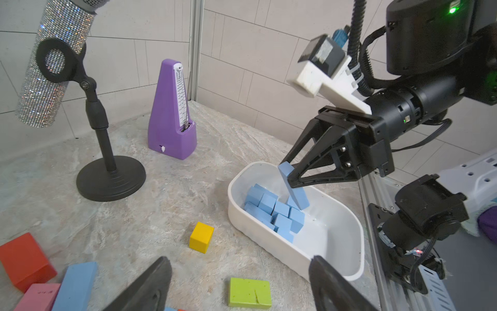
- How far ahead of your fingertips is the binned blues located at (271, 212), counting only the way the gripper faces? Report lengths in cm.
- 20.1 cm
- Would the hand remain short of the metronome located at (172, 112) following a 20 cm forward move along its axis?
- yes
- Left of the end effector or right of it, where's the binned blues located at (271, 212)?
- right
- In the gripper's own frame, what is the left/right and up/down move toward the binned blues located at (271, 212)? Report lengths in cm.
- 6.0 cm right, 14.9 cm down
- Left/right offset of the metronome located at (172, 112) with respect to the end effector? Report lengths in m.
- 0.152 m left
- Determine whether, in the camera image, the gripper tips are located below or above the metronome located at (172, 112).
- below
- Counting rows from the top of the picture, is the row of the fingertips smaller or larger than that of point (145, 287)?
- smaller
